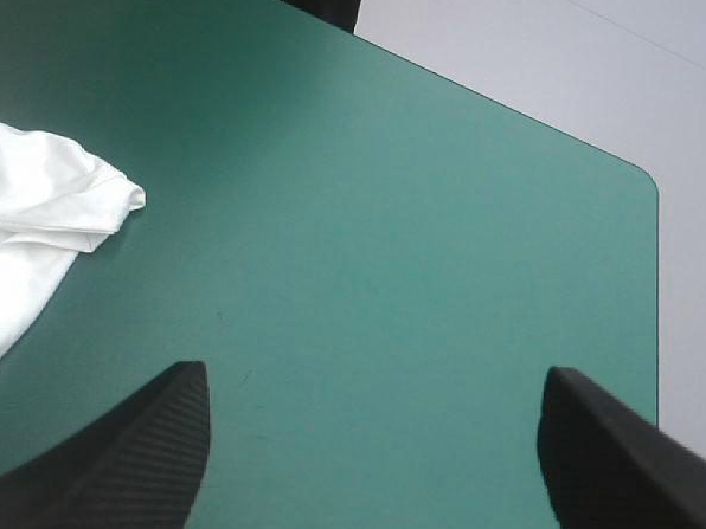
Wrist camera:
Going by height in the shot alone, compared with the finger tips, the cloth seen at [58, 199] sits higher.
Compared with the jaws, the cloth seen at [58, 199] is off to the left.
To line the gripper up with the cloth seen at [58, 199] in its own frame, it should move 23 cm left and 4 cm down.
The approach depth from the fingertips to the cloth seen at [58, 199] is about 32 cm.
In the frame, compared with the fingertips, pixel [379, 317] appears higher.
